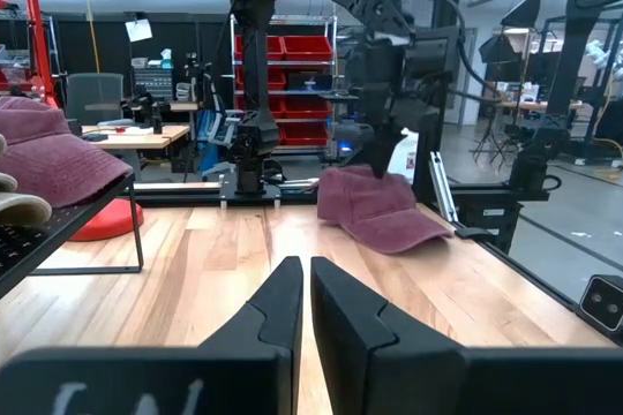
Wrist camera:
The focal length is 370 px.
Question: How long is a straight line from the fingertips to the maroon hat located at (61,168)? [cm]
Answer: 31.8

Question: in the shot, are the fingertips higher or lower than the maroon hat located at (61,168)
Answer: lower

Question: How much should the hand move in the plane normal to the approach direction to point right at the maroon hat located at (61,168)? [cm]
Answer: 20.8 to the left, then 2.5 down

